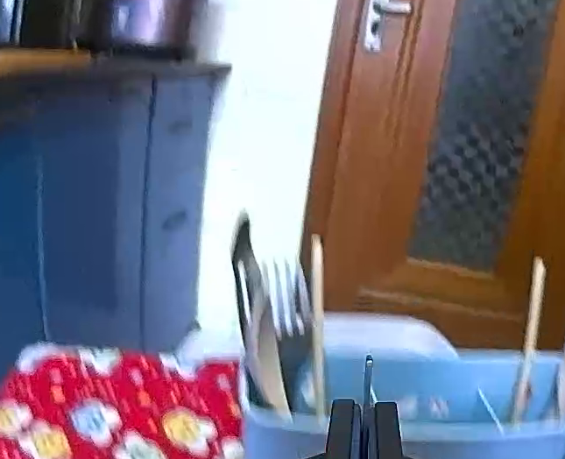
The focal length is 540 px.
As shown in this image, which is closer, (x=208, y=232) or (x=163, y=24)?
(x=163, y=24)

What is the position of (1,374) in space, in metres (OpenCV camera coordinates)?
(-0.411, 0.194, 0.683)

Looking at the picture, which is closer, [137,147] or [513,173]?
[137,147]

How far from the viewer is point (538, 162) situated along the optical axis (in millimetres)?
1324

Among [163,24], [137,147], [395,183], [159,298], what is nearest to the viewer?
[137,147]

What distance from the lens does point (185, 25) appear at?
1172mm

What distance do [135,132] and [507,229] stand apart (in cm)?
99.6

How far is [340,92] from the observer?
54.31 inches

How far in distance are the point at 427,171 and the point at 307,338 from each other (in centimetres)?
122.0

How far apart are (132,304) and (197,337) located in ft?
1.60

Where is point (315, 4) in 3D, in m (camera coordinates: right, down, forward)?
(0.070, -0.589, 1.332)

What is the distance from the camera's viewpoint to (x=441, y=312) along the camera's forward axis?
1487mm

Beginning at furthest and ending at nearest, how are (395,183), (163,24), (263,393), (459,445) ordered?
1. (395,183)
2. (163,24)
3. (263,393)
4. (459,445)

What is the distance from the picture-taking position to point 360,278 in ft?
4.97

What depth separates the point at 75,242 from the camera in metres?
0.87

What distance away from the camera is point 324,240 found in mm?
1503

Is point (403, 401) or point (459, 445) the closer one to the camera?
point (459, 445)

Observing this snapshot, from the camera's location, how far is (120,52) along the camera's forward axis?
1131mm

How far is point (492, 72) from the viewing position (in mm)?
1292

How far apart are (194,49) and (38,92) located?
0.62 metres

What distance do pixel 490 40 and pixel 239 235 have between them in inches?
49.61

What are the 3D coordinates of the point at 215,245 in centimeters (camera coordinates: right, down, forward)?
(-19.5, 4.6, 157.6)

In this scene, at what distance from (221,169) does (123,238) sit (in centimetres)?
51.3
